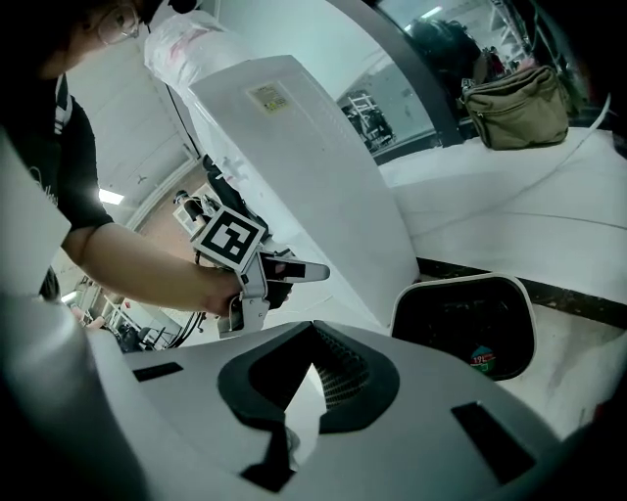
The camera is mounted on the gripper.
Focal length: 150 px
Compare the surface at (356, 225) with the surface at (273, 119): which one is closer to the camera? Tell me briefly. The surface at (273, 119).
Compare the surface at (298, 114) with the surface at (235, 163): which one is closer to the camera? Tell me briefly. The surface at (298, 114).
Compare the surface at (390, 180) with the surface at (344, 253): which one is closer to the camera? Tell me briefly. The surface at (344, 253).
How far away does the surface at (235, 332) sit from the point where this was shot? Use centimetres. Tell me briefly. 16.3 cm from the camera.
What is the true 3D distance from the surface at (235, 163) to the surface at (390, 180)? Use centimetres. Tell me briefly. Straight line: 43.8 cm.
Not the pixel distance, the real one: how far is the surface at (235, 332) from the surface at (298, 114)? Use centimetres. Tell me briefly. Around 39.4 cm.
